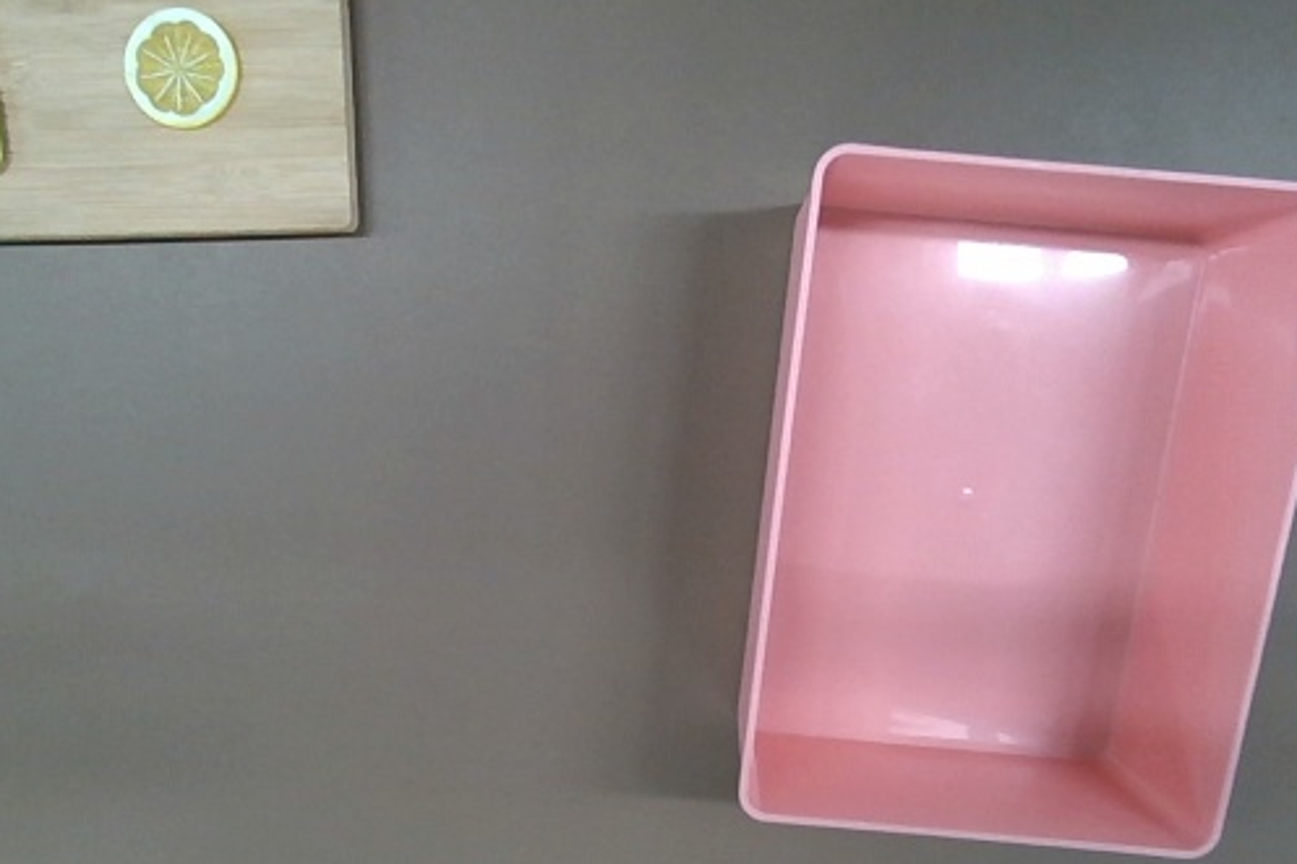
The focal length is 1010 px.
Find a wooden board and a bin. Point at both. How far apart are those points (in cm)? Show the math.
Wooden board: at (61, 181), depth: about 53.9 cm
Bin: at (1000, 807), depth: about 52.7 cm
Offset across the image: about 60.1 cm
Depth offset = 53.9 - 52.7 = 1.2 cm
Total distance = sqrt(offset across the image^2 + depth offset^2) = sqrt(60.1^2 + 1.2^2) = 60.1 cm
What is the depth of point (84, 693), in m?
0.610
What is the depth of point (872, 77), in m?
0.526
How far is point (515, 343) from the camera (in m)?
0.560
